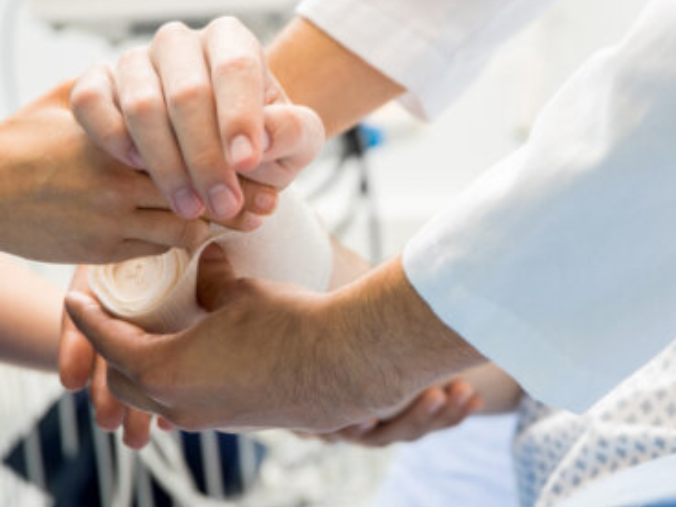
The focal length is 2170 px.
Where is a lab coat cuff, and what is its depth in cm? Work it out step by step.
Location: (498, 329)
Edges: (405, 248), (590, 406)
Apparent size = √((590 - 405)² + (406 - 248)²) = 243 px
Real size ≈ 14.8 cm
Depth = focal length × real size / apparent size = 2170 × 14.8 / 243 = 132.2 cm
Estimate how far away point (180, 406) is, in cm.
139.9
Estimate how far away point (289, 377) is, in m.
1.357
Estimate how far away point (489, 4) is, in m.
1.596
